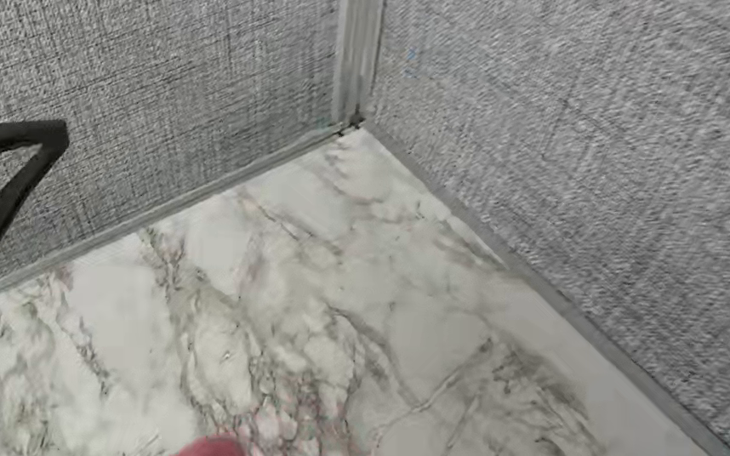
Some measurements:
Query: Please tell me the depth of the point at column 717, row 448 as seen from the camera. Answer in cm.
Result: 64.1cm.
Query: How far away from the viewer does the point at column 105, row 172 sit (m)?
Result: The camera is 0.677m from the point at column 105, row 172.
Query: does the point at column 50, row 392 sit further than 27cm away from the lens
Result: Yes
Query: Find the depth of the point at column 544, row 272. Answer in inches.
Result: I'd say 28.7in.
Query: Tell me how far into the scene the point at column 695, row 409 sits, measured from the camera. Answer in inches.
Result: Around 25.8in.
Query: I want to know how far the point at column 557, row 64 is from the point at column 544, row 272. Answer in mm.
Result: My estimate is 230mm.
